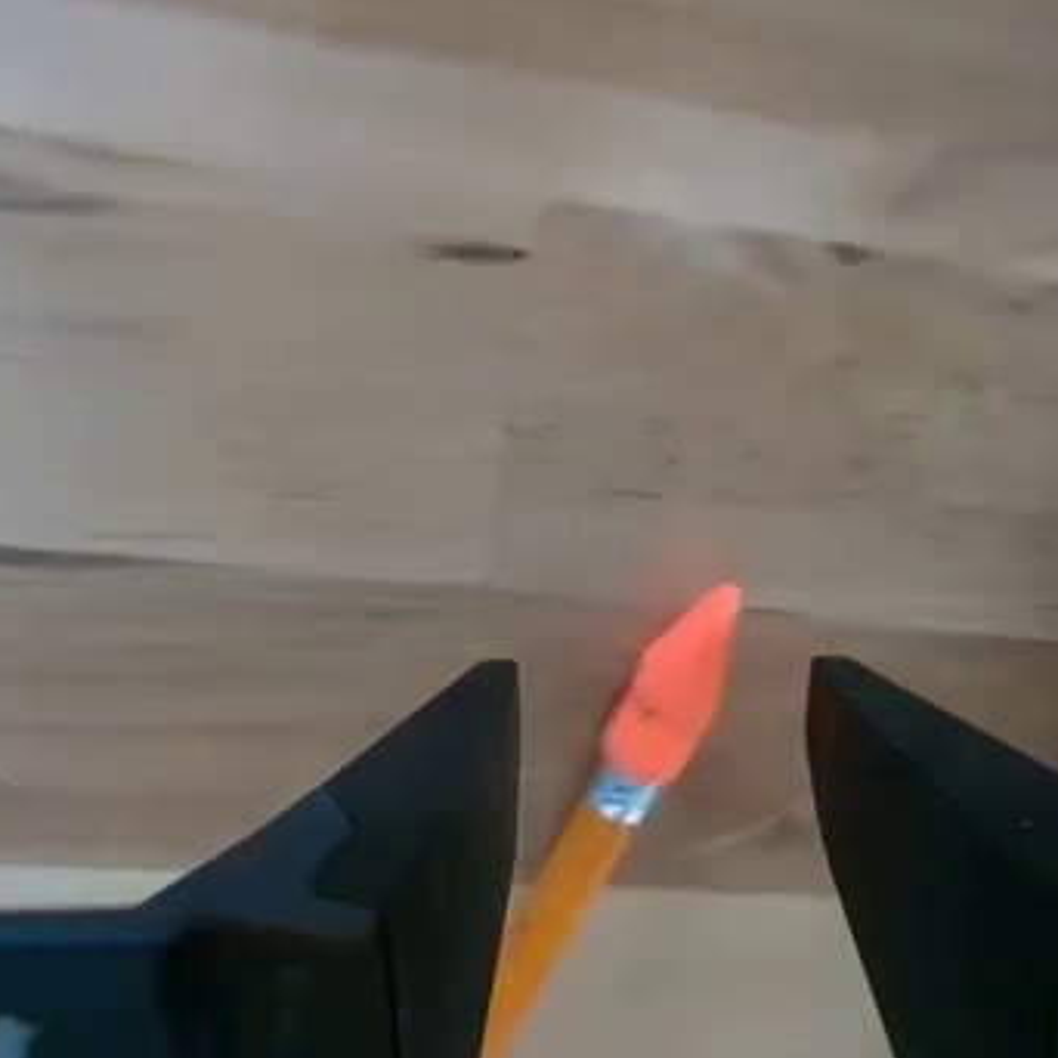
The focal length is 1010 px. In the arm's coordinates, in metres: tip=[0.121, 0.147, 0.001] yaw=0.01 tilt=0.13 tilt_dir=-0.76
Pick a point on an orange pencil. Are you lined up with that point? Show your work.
Orange pencil: at (669, 706)
Where the gripper would land: (659, 638)
Error right in the picture ≈ 0.001 m
Error up in the picture ≈ -0.008 m
Picture right, in the arm's axes = (cos(yaw), sin(yaw)) = (cos(0.01), sin(0.01)) = (1.000, 0.010)
Picture up, in the arm's axes = (-sin(yaw), cos(yaw)) = (-0.010, 1.000)
Move = error right × picture right + error up × picture up = 0.001 × (1.000, 0.010) + (-0.008) × (-0.010, 1.000) = (0.001, -0.008) m
Goal = tip + move = (0.121, 0.147) + (0.001, -0.008) = (0.122, 0.139) m
Distance to move = √(0.001² + (-0.008)²) = 0.008 m
Lined up (within 0.02 m)? 0.008 < 0.02, so yes
